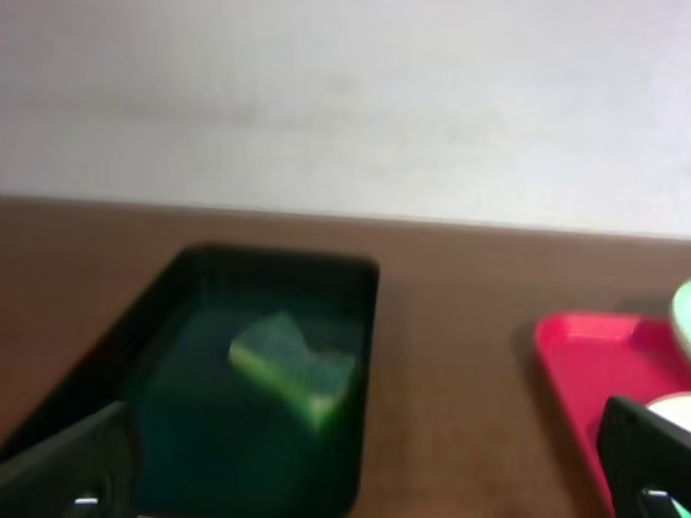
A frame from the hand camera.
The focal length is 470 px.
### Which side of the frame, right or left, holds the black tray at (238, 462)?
left

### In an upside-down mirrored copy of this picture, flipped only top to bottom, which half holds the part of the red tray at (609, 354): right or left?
right

